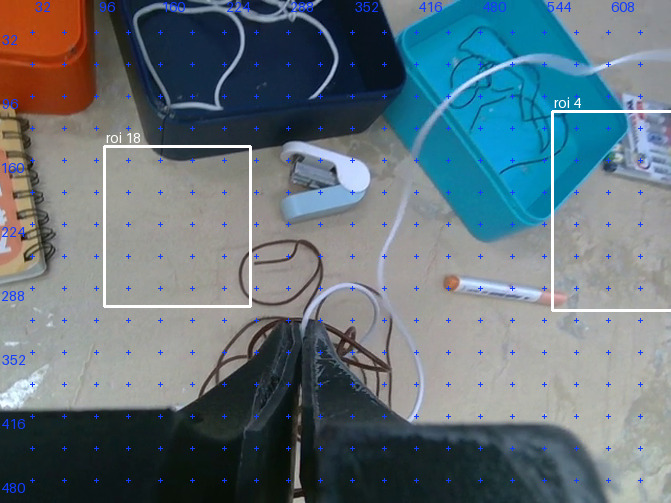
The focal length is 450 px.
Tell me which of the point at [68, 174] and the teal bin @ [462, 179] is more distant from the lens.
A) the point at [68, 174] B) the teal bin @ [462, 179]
B) the teal bin @ [462, 179]
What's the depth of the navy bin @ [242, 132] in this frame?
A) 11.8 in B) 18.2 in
A) 11.8 in
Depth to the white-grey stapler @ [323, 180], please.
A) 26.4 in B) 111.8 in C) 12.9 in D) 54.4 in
C) 12.9 in
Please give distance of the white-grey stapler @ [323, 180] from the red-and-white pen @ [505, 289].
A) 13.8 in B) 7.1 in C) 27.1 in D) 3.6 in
B) 7.1 in
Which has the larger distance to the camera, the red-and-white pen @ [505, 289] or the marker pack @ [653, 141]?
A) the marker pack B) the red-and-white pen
A) the marker pack
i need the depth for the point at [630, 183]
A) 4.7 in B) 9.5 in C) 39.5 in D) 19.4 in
D) 19.4 in
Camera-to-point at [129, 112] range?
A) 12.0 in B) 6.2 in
A) 12.0 in
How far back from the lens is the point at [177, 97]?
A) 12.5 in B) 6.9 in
A) 12.5 in
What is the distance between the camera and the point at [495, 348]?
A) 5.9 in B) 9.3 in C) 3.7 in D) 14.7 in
D) 14.7 in
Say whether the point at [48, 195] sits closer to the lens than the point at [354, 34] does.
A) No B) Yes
B) Yes
